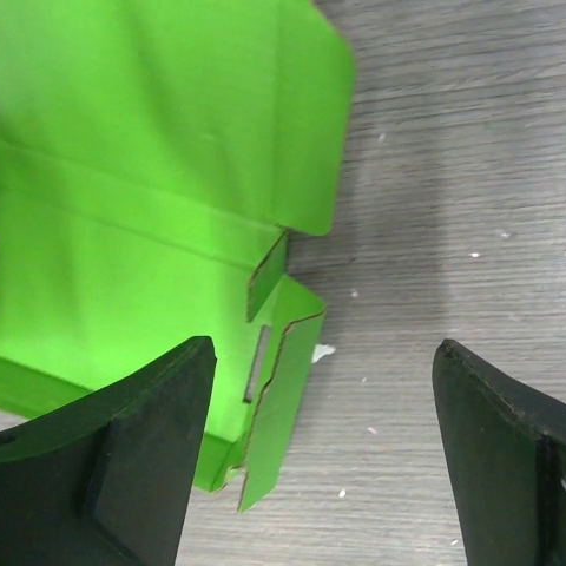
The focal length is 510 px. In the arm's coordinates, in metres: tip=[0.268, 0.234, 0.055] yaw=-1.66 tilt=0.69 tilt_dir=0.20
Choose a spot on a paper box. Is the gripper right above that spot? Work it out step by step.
Paper box: at (87, 241)
Spot straight below the gripper: (348, 311)
Offset right in the image: about -0.107 m
Offset up in the image: about 0.024 m
Image right, in the arm's axes = (cos(yaw), sin(yaw)) = (cos(-1.66), sin(-1.66)) = (-0.089, -0.996)
Image up, in the arm's axes = (-sin(yaw), cos(yaw)) = (0.996, -0.089)
Move = offset right * image right + offset up * image up = -0.107 * (-0.089, -0.996) + 0.024 * (0.996, -0.089) = (0.033, 0.104) m
Target = tip + move = (0.268, 0.234) + (0.033, 0.104) = (0.301, 0.338) m
Length of the move = sqrt(0.033^2 + 0.104^2) = 0.109 m
Lined up (within 0.02 m)? 0.109 >= 0.02, so no
